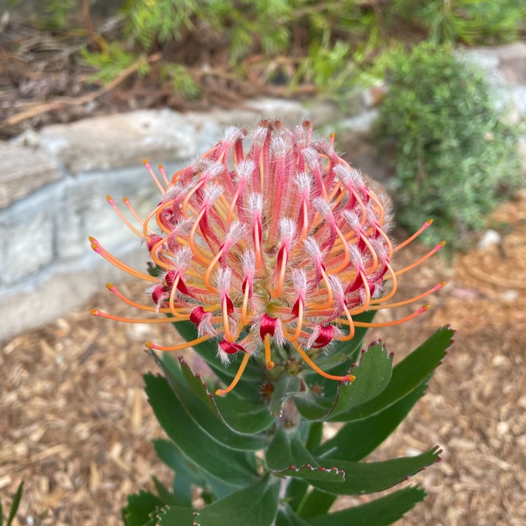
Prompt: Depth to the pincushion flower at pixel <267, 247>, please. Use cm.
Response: 26.1 centimeters.

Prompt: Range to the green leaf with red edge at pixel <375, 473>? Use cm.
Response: 26.5 centimeters.

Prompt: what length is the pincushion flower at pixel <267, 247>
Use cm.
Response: 11.1 centimeters.

